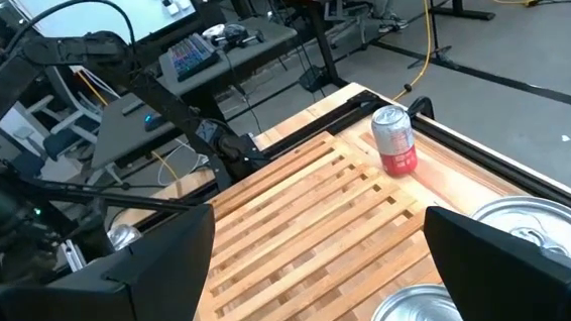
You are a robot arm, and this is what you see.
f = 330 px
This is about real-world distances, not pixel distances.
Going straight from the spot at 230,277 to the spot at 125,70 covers 37.8 centimeters.
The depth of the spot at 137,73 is 55.0 centimeters.
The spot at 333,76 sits 287.1 centimeters from the camera.
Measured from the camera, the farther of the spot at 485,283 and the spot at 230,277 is the spot at 230,277.
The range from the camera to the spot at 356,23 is 330.4 centimeters.
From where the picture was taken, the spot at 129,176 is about 299.6 centimeters away.
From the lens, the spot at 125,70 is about 53.2 centimeters away.
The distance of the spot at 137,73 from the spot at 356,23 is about 317.7 centimeters.
